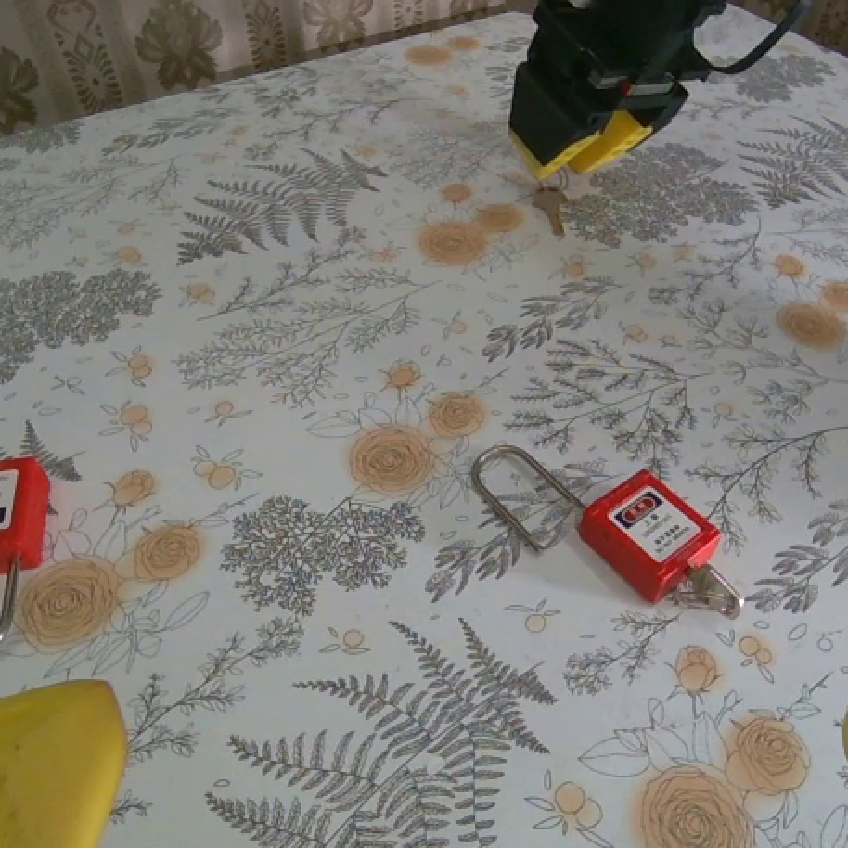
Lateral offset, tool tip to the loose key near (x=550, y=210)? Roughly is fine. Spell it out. right by fifty millimetres
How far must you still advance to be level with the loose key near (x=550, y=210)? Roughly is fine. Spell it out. four hundred thirty-one millimetres
